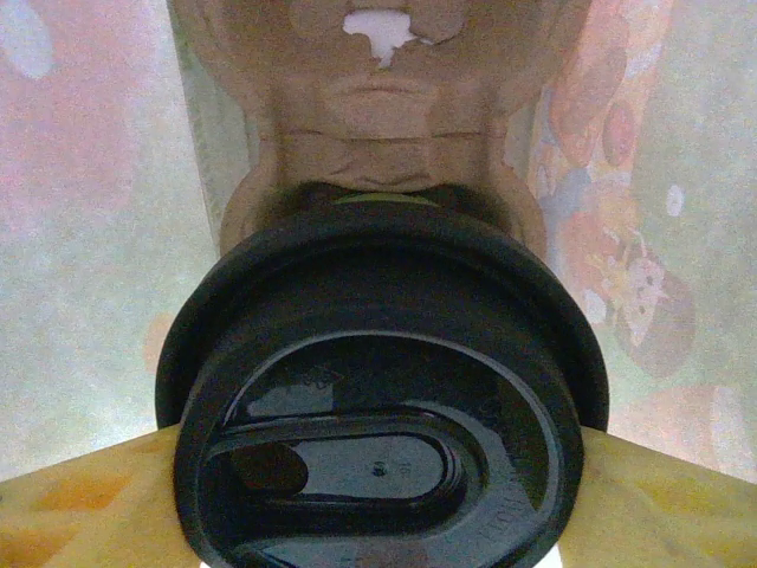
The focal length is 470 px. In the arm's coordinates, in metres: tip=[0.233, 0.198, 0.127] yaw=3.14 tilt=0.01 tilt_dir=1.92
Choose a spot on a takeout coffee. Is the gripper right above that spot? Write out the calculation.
Takeout coffee: at (379, 402)
Going straight down, the gripper lands at: (382, 450)
Gap right in the image ≈ -0.001 m
Gap up in the image ≈ 0.022 m
Image right, in the arm's axes = (cos(yaw), sin(yaw)) = (cos(3.14), sin(3.14)) = (-1.000, 0.002)
Image up, in the arm's axes = (-sin(yaw), cos(yaw)) = (-0.002, -1.000)
Move = gap right × image right + gap up × image up = -0.001 × (-1.000, 0.002) + 0.022 × (-0.002, -1.000) = (0.001, -0.022) m
Goal = tip + move = (0.233, 0.198) + (0.001, -0.022) = (0.234, 0.176) m
Distance to move = √(0.001² + (-0.022)²) = 0.022 m
Lined up (within 0.02 m)? 0.022 ≥ 0.02, so no
